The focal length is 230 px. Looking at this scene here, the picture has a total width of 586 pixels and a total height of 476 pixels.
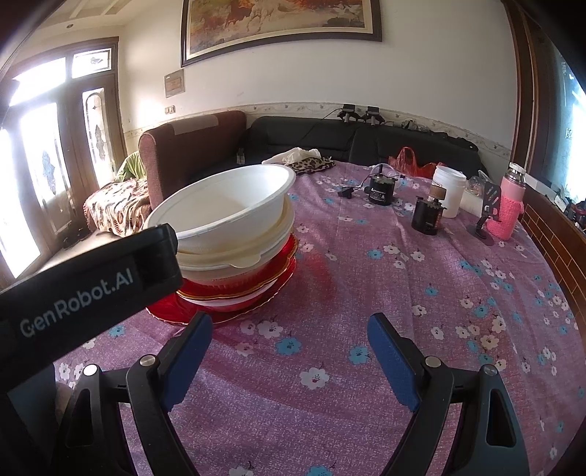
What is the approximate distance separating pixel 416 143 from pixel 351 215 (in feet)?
4.051

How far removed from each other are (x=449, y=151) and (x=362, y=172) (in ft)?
3.466

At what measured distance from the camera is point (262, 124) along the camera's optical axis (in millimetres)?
1551

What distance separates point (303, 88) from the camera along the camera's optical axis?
144.5 cm

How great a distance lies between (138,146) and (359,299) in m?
1.475

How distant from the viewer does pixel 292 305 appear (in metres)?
0.253

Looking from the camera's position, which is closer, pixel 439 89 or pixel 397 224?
pixel 397 224

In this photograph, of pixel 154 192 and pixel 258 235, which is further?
pixel 154 192

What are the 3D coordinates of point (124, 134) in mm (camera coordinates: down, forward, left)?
(-1686, 2237, 2352)

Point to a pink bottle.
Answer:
(509,205)

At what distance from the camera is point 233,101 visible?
1676mm

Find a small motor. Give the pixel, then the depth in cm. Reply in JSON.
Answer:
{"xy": [381, 190], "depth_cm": 45.3}

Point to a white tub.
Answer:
[449, 190]

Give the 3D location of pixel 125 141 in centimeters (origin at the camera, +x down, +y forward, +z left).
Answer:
(-160.3, 229.0, 235.1)

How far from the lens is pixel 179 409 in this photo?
14.6 centimetres

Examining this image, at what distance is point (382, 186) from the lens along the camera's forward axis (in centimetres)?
44.6

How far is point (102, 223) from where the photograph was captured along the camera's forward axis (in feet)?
5.478

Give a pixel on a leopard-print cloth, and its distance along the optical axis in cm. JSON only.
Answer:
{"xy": [311, 163], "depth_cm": 63.8}

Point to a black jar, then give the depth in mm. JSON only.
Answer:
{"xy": [427, 218], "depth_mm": 355}

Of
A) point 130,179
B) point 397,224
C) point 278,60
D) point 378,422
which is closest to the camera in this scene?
point 378,422

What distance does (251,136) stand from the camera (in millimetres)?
1584

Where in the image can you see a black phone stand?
(487,216)

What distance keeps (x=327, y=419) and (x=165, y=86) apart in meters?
2.919
